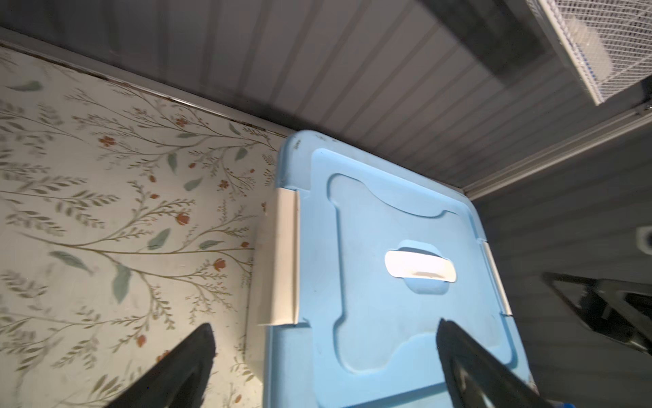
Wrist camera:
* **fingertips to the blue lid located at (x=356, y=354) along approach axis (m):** 0.042
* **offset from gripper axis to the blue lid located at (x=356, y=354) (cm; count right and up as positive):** (2.3, -7.8)
